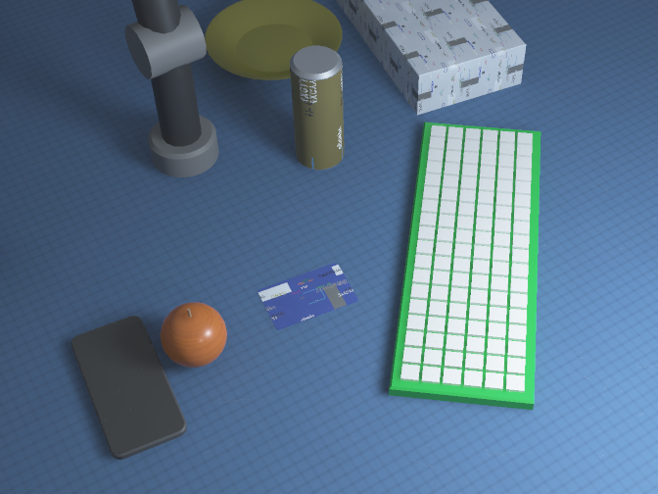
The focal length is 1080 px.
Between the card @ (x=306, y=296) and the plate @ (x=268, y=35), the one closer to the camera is the card.
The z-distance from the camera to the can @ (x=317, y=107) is 110 centimeters.
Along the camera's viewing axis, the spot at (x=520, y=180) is 113 centimeters out.
